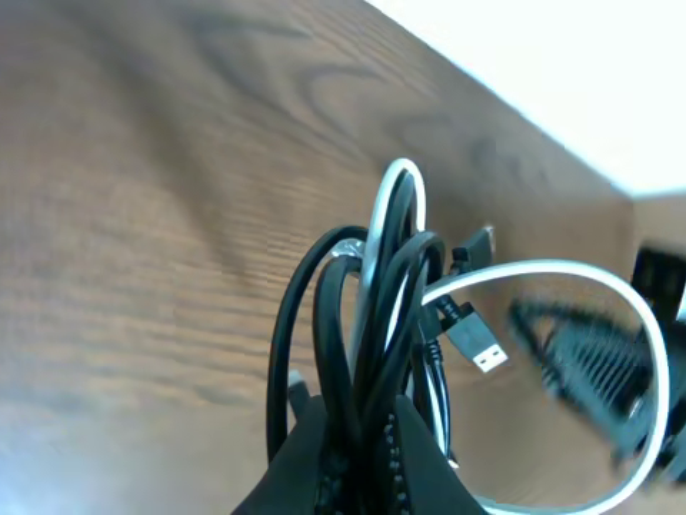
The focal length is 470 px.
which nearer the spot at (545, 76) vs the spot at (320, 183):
the spot at (320, 183)
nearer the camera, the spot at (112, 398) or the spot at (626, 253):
the spot at (112, 398)
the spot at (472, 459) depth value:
510 mm
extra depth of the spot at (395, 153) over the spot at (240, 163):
106 mm
